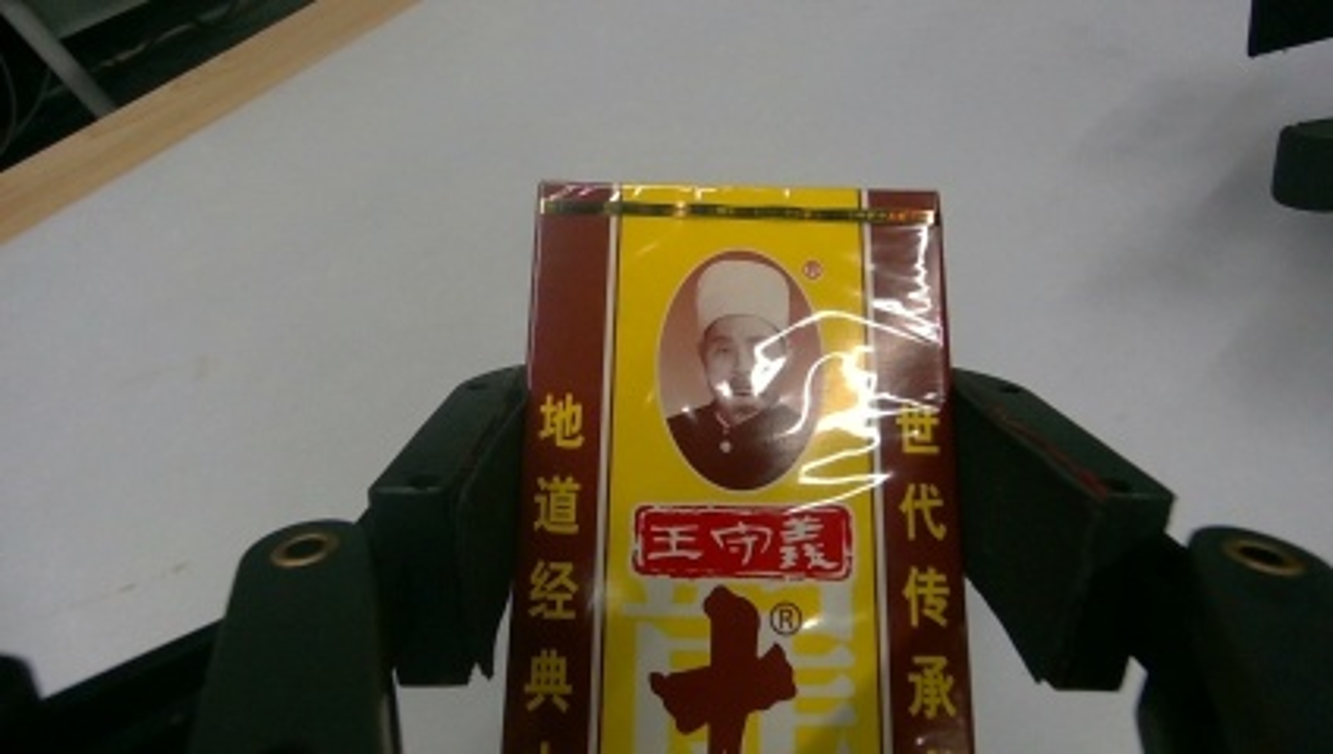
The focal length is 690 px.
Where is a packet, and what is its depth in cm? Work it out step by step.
Location: (737, 620)
Edges: (526, 468), (951, 468)
Size in pixels = 951 - 526 = 425 px
Physical size: about 5.3 cm
Depth = focal length * physical size / size in pixels = 690 * 5.3 / 425 = 8.6 cm
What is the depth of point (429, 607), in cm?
6.8
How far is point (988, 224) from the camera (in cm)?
22.5
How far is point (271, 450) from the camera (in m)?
0.20
